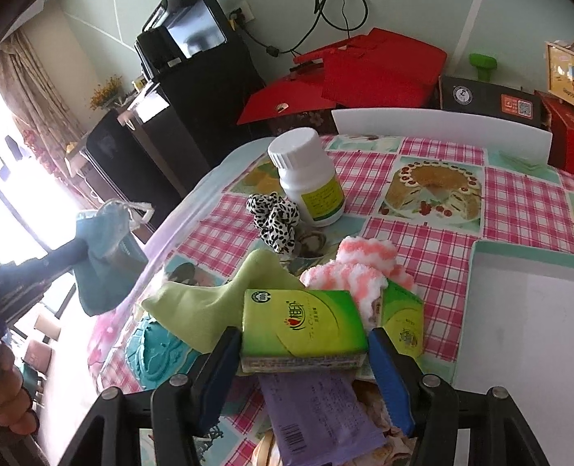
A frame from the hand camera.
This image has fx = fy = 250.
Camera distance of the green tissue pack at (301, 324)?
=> 12.0 centimeters.
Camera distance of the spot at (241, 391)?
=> 16.2 centimeters.
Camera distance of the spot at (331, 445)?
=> 9.7 centimeters.
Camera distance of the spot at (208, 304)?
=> 13.9 centimeters.
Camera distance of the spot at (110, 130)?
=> 50.3 centimeters.
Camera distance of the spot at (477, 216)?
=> 19.9 centimeters.
